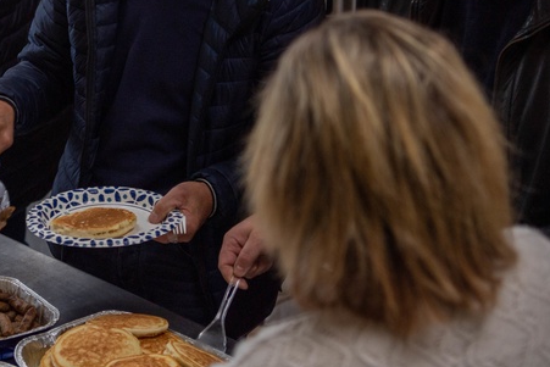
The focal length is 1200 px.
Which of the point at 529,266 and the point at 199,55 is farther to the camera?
the point at 199,55

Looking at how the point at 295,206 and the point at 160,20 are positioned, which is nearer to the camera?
the point at 295,206

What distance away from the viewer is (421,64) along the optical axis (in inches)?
47.0

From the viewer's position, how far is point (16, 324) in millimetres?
2094

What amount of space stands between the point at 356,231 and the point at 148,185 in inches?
56.7

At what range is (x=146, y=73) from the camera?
256cm

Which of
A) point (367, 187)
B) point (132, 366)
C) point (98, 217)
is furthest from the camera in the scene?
point (98, 217)

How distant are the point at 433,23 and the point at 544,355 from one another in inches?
48.2

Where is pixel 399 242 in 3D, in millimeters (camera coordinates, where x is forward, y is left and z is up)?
(1181, -119, -56)

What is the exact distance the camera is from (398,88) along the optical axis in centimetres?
117

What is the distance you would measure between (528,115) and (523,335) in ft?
2.90

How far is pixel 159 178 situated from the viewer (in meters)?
2.58

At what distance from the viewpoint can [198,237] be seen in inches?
101

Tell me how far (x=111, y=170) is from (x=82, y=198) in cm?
14

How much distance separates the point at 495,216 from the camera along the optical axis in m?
1.23

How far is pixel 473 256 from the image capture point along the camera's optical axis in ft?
3.97

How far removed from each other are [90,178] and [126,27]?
1.12 feet

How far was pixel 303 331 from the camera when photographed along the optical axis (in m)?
1.20

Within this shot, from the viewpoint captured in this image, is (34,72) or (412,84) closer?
(412,84)

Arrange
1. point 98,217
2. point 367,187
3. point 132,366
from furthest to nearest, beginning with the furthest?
point 98,217 → point 132,366 → point 367,187

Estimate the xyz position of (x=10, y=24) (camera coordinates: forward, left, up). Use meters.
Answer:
(3.12, 0.70, 0.42)

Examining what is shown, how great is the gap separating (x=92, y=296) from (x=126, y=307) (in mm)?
84

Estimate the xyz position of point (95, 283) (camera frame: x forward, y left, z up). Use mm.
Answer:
(2330, 348, -195)
